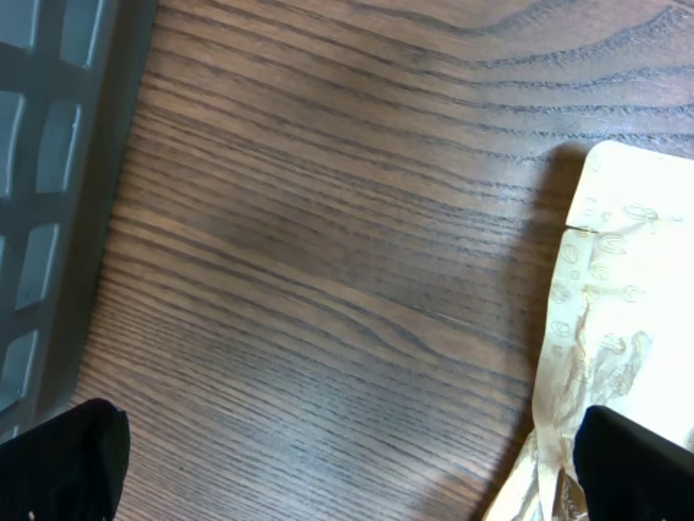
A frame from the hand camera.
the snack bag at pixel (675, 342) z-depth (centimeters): 12
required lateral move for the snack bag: right
